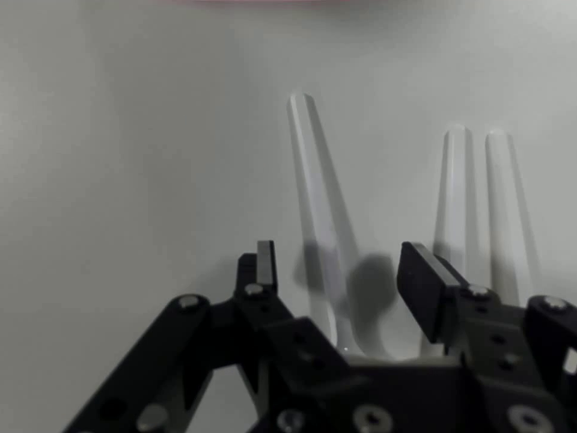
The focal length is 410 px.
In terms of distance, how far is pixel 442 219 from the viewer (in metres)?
0.177

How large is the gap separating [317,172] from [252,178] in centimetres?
2.8

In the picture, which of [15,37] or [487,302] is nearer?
[487,302]

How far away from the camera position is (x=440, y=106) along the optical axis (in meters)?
0.172

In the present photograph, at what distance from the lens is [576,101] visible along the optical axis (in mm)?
171

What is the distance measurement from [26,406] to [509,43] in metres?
0.268

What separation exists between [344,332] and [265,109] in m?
0.103

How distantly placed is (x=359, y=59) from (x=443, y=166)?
2.20 inches

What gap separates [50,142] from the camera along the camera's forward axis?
177mm

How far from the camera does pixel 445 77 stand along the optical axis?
17.1 cm

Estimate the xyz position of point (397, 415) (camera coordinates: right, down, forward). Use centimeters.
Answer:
(1.8, 3.4, 7.2)

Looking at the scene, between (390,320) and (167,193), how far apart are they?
0.367ft

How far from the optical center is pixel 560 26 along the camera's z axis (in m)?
0.168

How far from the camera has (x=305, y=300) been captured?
182mm

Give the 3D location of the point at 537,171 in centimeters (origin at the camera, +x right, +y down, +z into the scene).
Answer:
(10.0, -1.8, 17.5)

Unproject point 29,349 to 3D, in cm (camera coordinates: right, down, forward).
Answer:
(-12.4, 6.3, 18.7)

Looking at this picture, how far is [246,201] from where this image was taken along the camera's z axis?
0.178 meters

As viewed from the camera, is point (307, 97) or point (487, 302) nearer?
point (487, 302)

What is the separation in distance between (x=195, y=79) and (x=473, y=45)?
11.4 cm

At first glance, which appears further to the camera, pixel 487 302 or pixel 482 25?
pixel 482 25

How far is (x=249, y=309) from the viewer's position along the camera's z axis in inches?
4.33
